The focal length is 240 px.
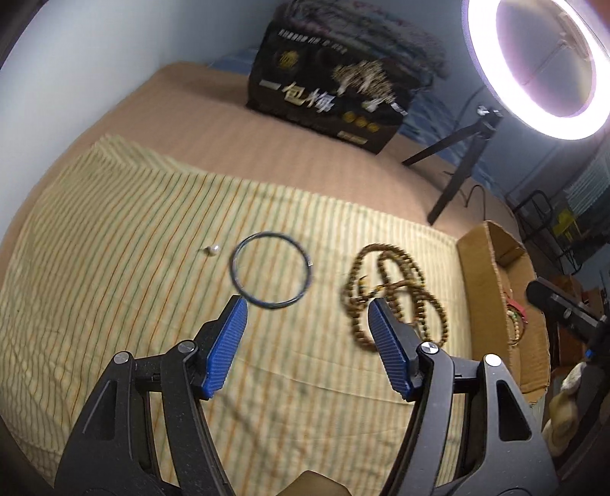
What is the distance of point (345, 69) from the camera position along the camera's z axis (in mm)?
259

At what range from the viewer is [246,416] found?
129 mm

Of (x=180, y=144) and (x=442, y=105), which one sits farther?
(x=442, y=105)

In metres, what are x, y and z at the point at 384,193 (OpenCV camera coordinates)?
(0.110, -0.066, 0.310)

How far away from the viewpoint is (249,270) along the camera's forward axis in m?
0.190

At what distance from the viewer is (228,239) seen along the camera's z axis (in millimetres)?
198

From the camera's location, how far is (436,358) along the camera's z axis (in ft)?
0.215

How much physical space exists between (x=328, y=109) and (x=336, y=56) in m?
0.085

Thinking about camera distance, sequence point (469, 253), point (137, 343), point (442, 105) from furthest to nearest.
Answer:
1. point (442, 105)
2. point (469, 253)
3. point (137, 343)

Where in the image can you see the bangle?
(272, 269)

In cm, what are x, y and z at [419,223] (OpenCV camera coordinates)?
(15.9, -2.5, 30.4)

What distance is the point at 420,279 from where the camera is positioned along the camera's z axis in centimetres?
23.6

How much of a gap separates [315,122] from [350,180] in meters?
0.111

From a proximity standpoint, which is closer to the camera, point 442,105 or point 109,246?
point 109,246

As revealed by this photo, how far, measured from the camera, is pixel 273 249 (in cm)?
20.8

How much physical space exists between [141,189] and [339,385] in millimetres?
255

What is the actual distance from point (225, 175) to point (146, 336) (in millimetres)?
177

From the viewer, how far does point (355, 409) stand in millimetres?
152
